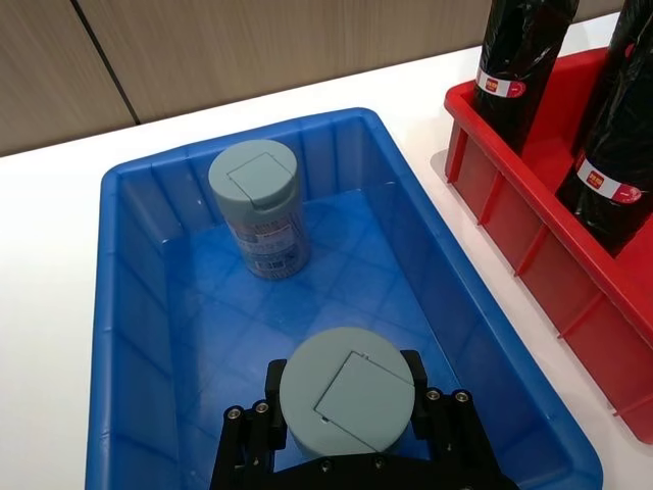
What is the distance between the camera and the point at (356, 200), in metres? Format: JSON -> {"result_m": 0.30}
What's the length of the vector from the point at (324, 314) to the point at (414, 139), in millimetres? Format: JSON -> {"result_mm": 192}
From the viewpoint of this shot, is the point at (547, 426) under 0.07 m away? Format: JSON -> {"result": false}
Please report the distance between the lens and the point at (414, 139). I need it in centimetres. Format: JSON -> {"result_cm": 36}
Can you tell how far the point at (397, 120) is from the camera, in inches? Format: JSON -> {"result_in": 15}
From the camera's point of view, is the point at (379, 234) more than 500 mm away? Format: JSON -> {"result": false}
